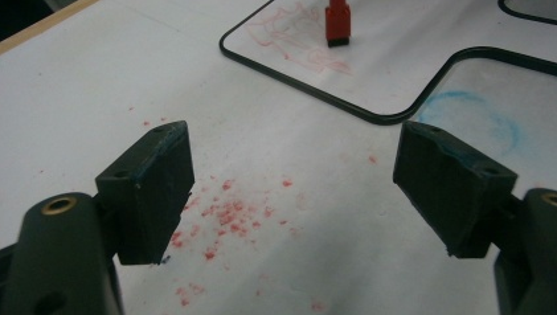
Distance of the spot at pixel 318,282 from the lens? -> about 11.9 centimetres
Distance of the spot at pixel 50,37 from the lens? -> about 29.9 centimetres
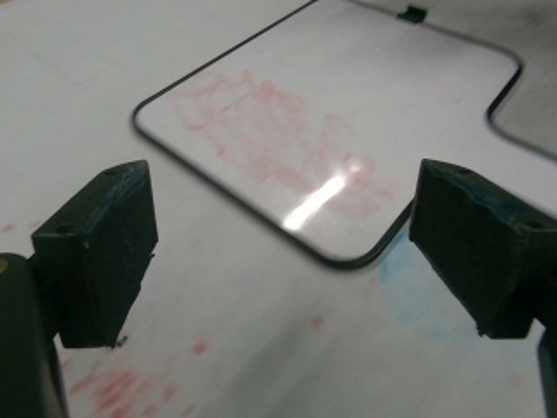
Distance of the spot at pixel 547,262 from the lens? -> about 7.8 centimetres
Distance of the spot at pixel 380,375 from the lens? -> about 13.6 centimetres
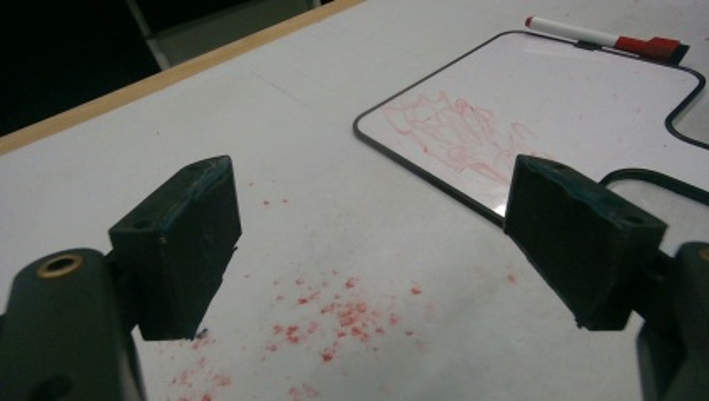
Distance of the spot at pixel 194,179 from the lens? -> about 8.8 centimetres
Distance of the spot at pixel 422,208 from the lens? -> about 20.9 centimetres
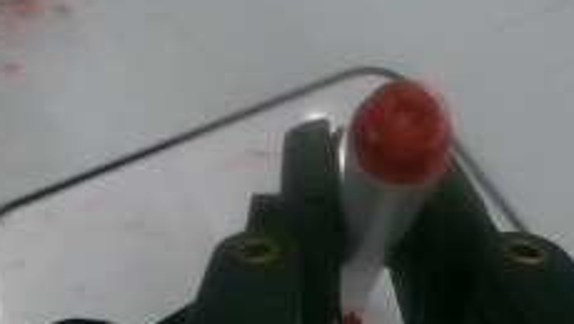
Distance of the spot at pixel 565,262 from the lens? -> about 6.9 centimetres
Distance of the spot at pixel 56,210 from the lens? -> about 17.3 centimetres
